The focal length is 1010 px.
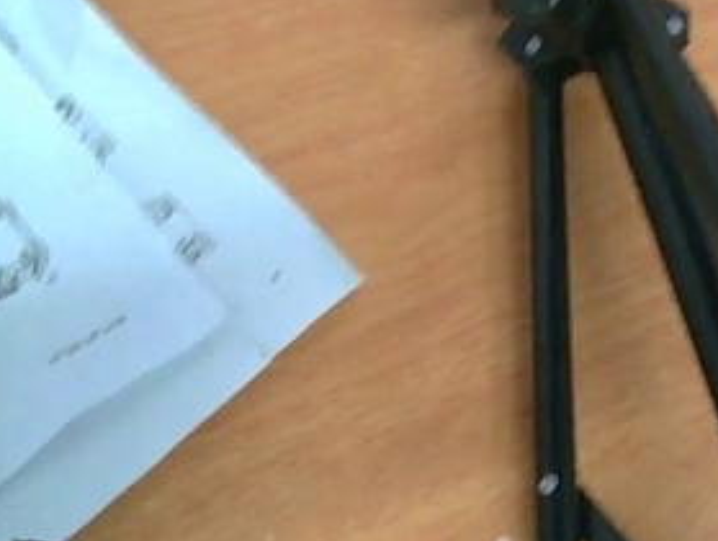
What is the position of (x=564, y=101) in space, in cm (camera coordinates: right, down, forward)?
(7.7, -6.3, 36.7)

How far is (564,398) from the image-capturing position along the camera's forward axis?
1.023 ft

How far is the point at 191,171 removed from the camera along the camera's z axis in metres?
0.33

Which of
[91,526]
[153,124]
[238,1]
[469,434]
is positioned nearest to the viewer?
[91,526]

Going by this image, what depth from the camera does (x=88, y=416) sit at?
0.30m

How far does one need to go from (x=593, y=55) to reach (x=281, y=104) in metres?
0.11

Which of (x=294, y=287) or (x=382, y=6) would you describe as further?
(x=382, y=6)

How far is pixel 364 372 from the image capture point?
318mm

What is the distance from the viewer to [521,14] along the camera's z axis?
330 mm

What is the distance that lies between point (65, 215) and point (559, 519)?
0.575 ft

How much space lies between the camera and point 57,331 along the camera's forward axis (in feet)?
1.01

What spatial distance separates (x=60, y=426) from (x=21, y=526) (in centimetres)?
2.8

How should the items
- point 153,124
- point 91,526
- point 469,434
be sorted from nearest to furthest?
point 91,526
point 469,434
point 153,124

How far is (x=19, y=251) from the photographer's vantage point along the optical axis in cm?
31.5

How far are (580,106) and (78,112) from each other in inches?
6.83

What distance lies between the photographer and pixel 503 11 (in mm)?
336

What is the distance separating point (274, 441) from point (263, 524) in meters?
0.02

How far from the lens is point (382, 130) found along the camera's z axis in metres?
0.35

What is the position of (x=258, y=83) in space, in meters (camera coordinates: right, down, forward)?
(-0.033, -0.064, 0.351)

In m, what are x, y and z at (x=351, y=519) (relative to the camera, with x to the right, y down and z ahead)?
(-0.002, 0.073, 0.301)

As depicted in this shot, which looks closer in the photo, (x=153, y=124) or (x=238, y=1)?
(x=153, y=124)

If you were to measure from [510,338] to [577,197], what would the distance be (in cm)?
6.1

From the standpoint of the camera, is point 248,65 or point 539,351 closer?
point 539,351
